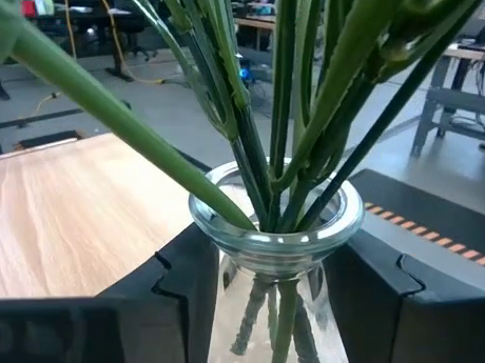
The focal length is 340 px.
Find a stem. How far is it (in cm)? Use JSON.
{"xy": [38, 54], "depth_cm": 4.6}
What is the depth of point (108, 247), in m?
0.218
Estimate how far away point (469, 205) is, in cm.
197.8
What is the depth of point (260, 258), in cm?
7.6
